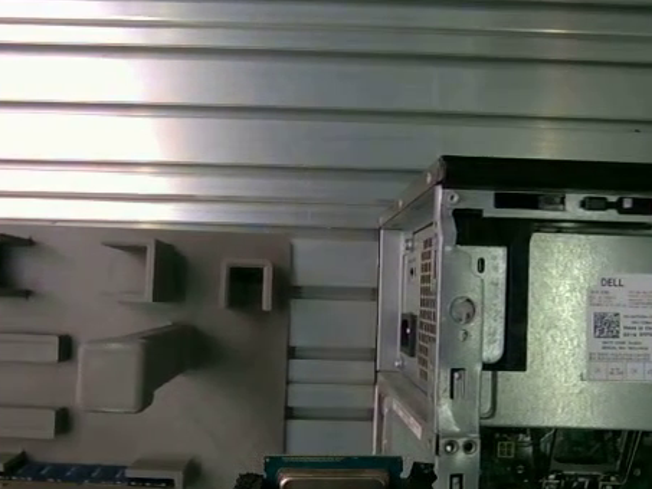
Which is more close to camera, the surface at <613, 22> or the surface at <528, 207>? Reply in plain English.
Answer: It's the surface at <528, 207>.
distance camera the surface at <94, 263>
Reply in plain English.
Answer: 0.368 metres, roughly.
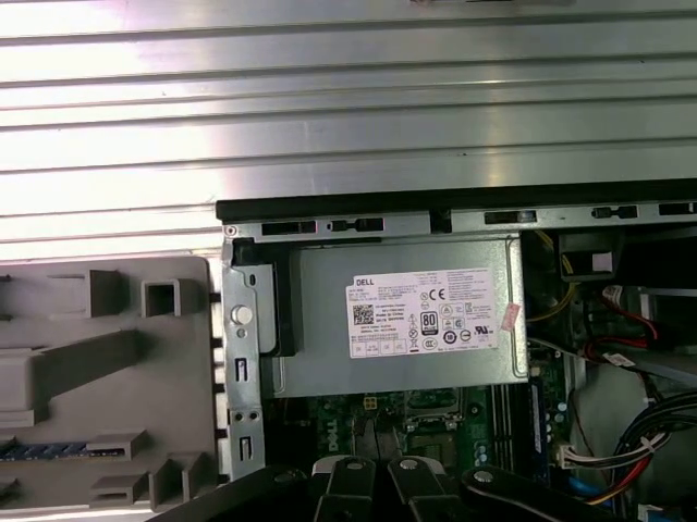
distance camera the surface at <571, 415>
Reply in plain English.
Answer: 0.373 metres, roughly.
